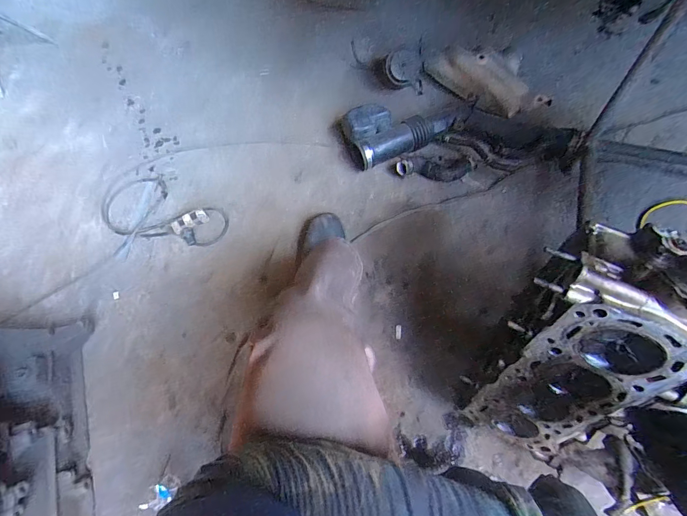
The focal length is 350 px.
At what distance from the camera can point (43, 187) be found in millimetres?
1051

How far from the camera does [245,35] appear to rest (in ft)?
4.063

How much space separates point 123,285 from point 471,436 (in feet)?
2.870

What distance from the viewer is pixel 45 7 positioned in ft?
4.767

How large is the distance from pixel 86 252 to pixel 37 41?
40.77 inches

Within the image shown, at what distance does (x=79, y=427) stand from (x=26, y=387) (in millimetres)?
129

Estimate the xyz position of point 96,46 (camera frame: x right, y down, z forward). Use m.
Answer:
(-0.931, -0.796, 1.325)

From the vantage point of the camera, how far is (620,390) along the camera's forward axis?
0.420 meters

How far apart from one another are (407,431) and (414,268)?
1.180ft

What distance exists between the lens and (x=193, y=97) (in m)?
1.155

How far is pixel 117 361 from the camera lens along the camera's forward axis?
0.798m

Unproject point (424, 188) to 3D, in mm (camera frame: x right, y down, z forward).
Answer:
(218, -186, 944)

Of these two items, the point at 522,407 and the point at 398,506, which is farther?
the point at 522,407

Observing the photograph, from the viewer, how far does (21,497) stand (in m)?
0.574

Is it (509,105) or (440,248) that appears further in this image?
(509,105)

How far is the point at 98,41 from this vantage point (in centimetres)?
133.2

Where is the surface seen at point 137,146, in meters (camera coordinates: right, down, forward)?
(-0.633, -0.342, 1.080)

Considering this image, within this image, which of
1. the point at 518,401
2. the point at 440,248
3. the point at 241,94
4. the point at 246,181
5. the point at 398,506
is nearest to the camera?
the point at 398,506

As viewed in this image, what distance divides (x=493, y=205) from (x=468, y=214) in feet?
0.221

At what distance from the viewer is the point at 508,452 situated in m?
0.671

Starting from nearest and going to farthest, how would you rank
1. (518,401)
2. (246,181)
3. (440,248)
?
(518,401) → (440,248) → (246,181)

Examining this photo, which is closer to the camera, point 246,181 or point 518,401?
point 518,401

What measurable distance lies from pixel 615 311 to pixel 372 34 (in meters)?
1.050
